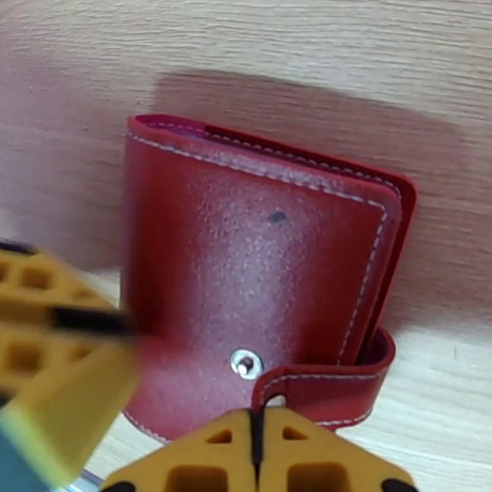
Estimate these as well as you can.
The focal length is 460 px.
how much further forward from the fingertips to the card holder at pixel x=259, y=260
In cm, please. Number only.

2.5

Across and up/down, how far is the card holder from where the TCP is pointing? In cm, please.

left by 0.1 / up by 2.8

